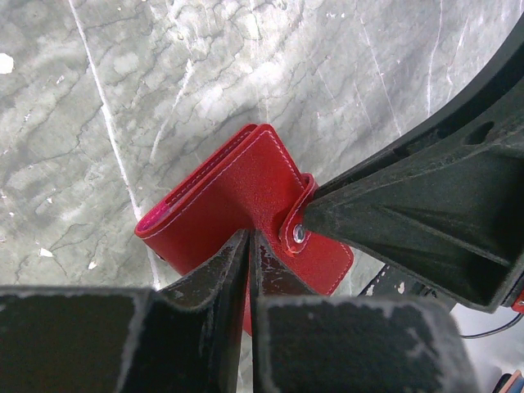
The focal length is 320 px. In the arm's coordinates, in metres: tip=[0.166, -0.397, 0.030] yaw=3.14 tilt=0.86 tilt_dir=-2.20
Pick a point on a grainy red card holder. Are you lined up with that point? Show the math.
Grainy red card holder: pixel (246, 180)
Where the gripper would land if lowered vertically: (238, 226)
Error right in the image ≈ -0.006 m, after correcting for the viewing angle (in raw pixels, the point is right of the landing spot)
Error up in the image ≈ 0.027 m
Image right, in the arm's axes = (cos(yaw), sin(yaw)) = (cos(3.14), sin(3.14)) = (-1.000, 0.002)
Image up, in the arm's axes = (-sin(yaw), cos(yaw)) = (-0.002, -1.000)
Move = error right * image right + error up * image up = -0.006 * (-1.000, 0.002) + 0.027 * (-0.002, -1.000) = (0.006, -0.027) m
Target = tip + move = (0.166, -0.397) + (0.006, -0.027) = (0.172, -0.424) m
Distance to move = sqrt(0.006^2 + (-0.027)^2) = 0.028 m
Lined up (within 0.02 m)? 0.028 >= 0.02, so no
